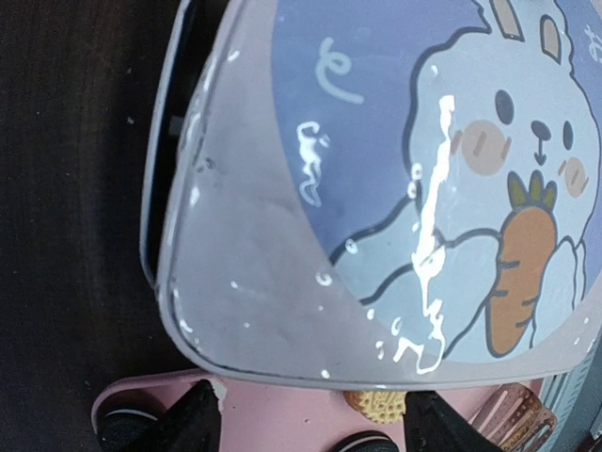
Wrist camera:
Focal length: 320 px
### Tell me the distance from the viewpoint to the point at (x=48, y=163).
10.3 cm

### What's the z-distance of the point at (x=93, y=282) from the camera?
11.8 cm

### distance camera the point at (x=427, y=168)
7.2 cm

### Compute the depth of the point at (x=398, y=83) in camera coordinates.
6.7 cm

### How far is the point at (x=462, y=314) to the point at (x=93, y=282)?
14.5 cm

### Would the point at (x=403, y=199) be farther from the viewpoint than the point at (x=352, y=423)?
no

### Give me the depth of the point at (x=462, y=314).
8.2 cm

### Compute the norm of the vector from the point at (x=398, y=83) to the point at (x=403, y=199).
2.8 cm

